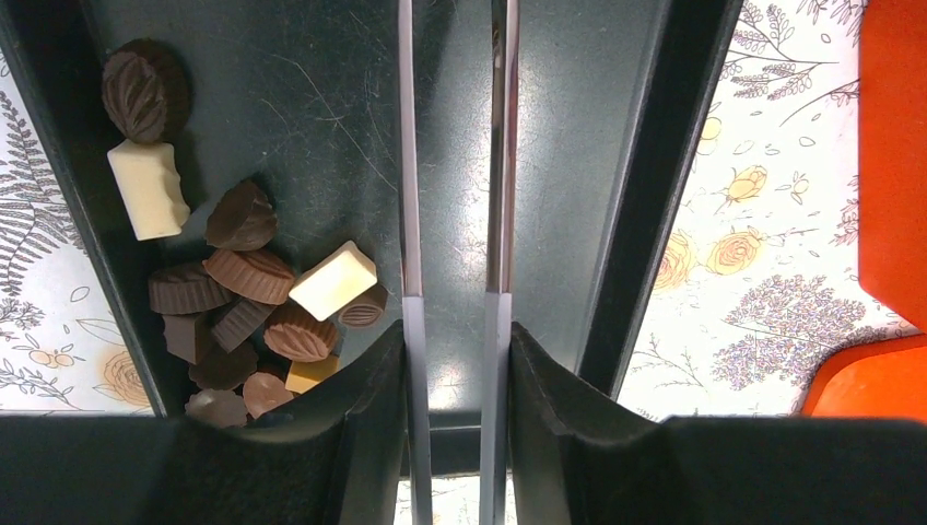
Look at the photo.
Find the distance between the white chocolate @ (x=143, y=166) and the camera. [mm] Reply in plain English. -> The white chocolate @ (x=143, y=166) lies at roughly 172 millimetres from the camera.
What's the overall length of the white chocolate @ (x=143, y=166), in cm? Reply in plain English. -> In the real world, the longest dimension of the white chocolate @ (x=143, y=166) is about 3.6 centimetres.
